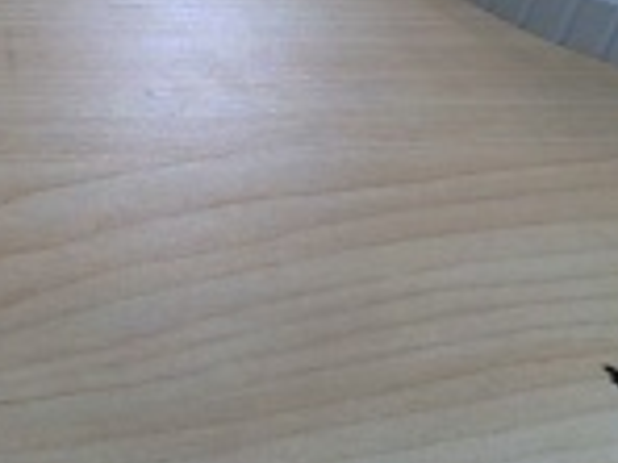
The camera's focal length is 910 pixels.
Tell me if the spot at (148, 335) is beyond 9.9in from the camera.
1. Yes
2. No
2
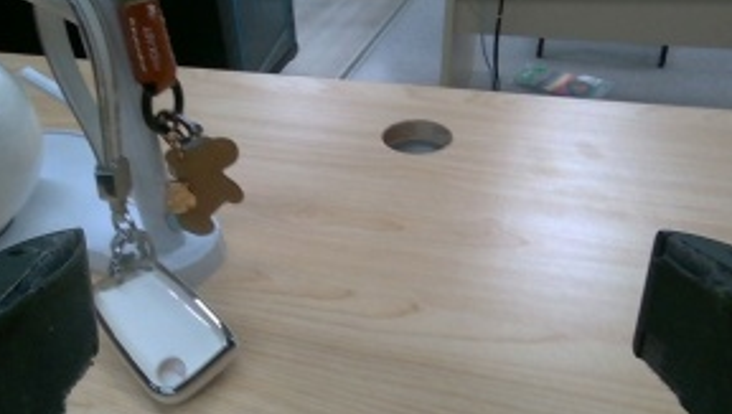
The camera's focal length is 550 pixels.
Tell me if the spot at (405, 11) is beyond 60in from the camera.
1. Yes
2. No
1
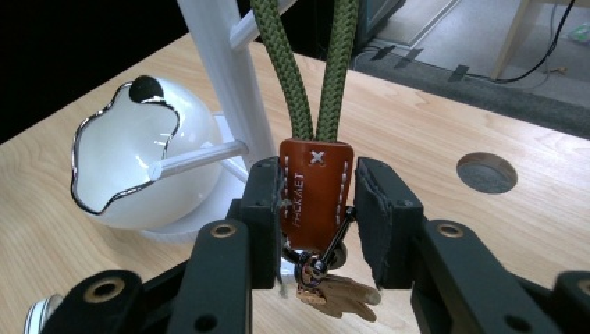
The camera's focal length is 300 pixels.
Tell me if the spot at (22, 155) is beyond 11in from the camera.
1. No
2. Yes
2
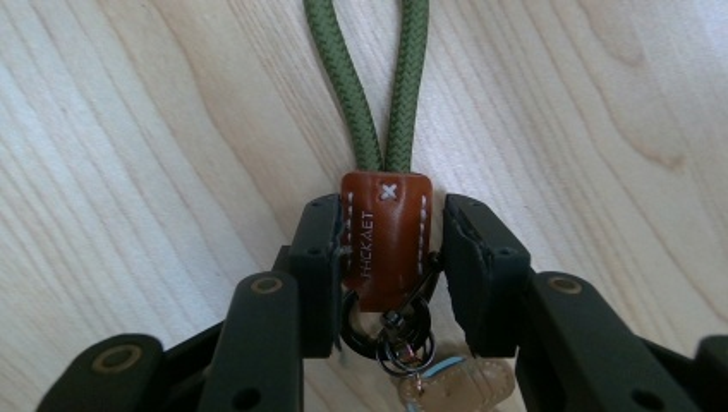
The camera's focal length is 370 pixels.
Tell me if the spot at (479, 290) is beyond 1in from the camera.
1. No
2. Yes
2
